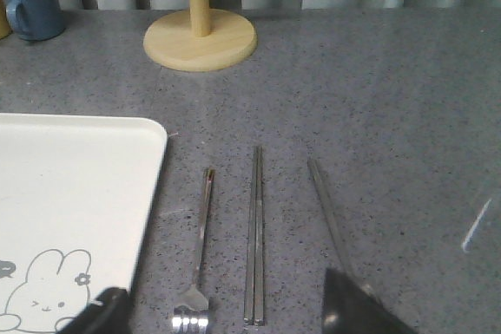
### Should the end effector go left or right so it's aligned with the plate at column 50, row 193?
Left for the plate.

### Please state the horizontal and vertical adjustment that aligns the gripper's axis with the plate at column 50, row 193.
It's 6.2 inches to the left and 2.4 inches down in the gripper's frame.

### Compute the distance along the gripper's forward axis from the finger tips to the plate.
The plate is 10.4 inches ahead.

